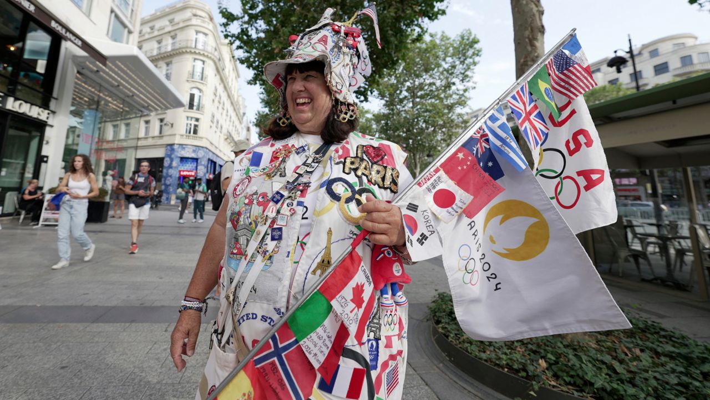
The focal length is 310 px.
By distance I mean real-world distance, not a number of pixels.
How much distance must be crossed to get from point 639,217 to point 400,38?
676 centimetres

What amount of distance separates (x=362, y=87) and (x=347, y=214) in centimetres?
926

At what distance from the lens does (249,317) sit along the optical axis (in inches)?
46.8

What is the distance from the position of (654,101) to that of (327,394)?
5649 millimetres

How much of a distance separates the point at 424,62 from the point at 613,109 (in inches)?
643

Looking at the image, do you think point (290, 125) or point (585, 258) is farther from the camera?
point (290, 125)

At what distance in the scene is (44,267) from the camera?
5.06 meters

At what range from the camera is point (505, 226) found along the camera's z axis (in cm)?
133

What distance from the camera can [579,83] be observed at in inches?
60.3

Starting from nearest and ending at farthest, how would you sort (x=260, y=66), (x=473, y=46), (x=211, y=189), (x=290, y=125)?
1. (x=290, y=125)
2. (x=211, y=189)
3. (x=260, y=66)
4. (x=473, y=46)

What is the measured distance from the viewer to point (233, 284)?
125 centimetres

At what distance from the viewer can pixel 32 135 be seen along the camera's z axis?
33.6 ft

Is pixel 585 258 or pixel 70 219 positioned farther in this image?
pixel 70 219

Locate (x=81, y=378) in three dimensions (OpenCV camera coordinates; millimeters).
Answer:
(-2021, 1319, 2268)

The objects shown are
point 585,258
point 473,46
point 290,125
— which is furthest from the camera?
point 473,46

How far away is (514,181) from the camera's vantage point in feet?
4.37

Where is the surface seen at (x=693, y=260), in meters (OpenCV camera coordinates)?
(5.69, 1.01, 5.16)

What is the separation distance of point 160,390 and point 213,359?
1465 millimetres

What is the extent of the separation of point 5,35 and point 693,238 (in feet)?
57.1

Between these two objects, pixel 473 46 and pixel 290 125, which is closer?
pixel 290 125

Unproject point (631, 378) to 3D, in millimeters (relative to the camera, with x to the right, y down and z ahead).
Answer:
(2021, 1304, 2240)

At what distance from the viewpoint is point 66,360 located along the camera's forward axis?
8.11ft

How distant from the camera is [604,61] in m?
49.0
